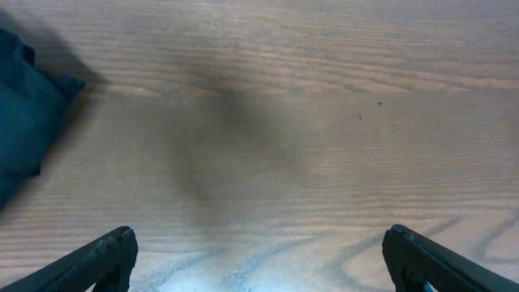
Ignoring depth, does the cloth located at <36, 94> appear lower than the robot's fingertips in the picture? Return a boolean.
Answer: False
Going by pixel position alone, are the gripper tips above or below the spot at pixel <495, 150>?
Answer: Below
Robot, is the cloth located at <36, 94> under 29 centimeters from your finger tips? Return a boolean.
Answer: True
